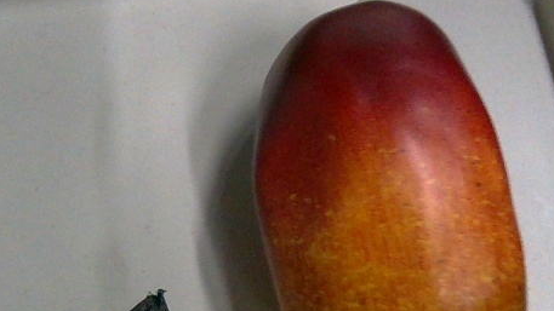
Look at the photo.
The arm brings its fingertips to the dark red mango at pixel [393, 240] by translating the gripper 0.5 cm to the right, 1.5 cm up and 0.1 cm forward.
